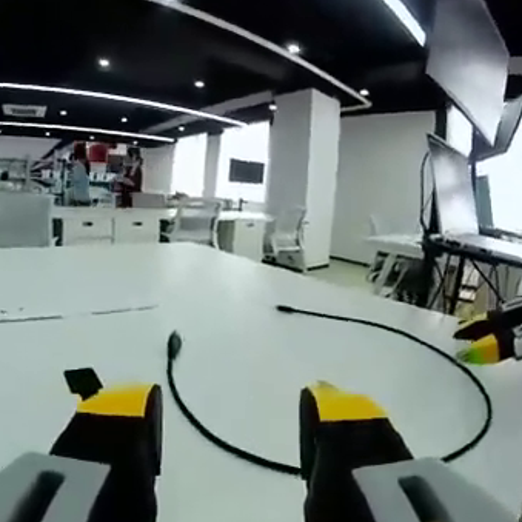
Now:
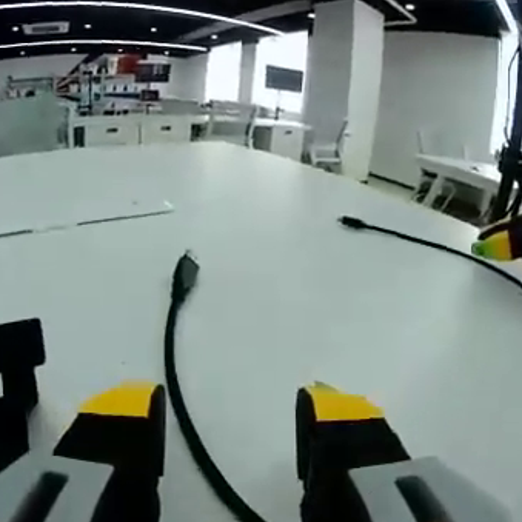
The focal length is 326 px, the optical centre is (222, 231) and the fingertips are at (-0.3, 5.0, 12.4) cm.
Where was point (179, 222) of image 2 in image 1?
[163, 315]
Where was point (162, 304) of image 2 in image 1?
[160, 364]
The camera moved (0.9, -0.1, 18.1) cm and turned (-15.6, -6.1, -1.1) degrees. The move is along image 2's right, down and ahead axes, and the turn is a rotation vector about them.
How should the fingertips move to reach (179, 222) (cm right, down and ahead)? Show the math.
Match in image 1: (163, 315)
Lens distortion: too large to triangulate
Depth: about 36.3 cm
Right of the camera = (x - centre x) * depth / focal length = (179 - 222) * 36.3 / 326 = -4.8 cm
Down from the camera = (y - centre y) * depth / focal length = (222 - 231) * 36.3 / 326 = -1.0 cm
From the fingertips = (right, down, depth) - fingertips = (-4.8, -1.0, 36.3) - (-0.3, 5.0, 12.4) = (-4.5, -6.0, 23.9) cm
If I closed now, would that point be between the fingertips? no
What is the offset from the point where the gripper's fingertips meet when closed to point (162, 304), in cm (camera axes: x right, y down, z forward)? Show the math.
Match in image 1: (160, 364)
Lens distortion: too large to triangulate
Depth: about 21.9 cm
Right of the camera = (x - centre x) * depth / focal length = (162 - 222) * 21.9 / 326 = -4.0 cm
Down from the camera = (y - centre y) * depth / focal length = (304 - 231) * 21.9 / 326 = 4.9 cm
From the fingertips = (right, down, depth) - fingertips = (-4.0, 4.9, 21.9) - (-0.3, 5.0, 12.4) = (-3.7, -0.1, 9.5) cm
If I closed now, would that point be between the fingertips? no
